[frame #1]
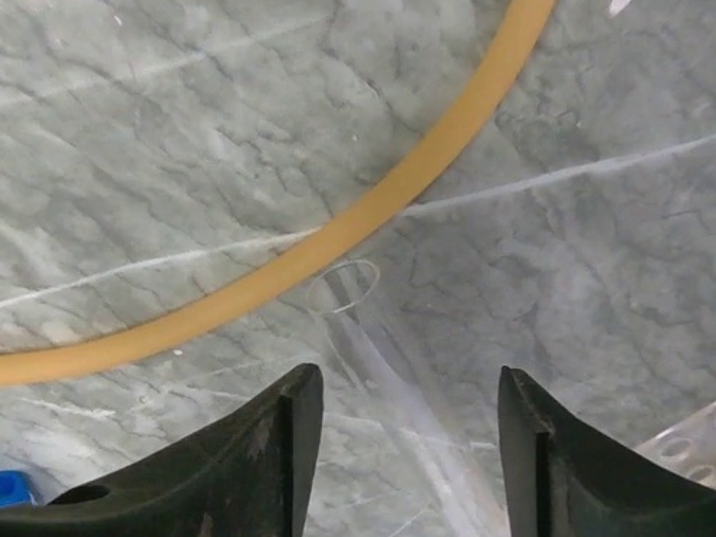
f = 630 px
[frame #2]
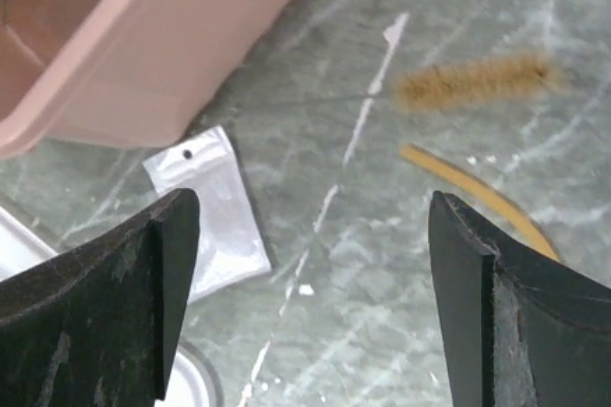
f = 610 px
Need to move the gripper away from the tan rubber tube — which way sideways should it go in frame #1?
Right.
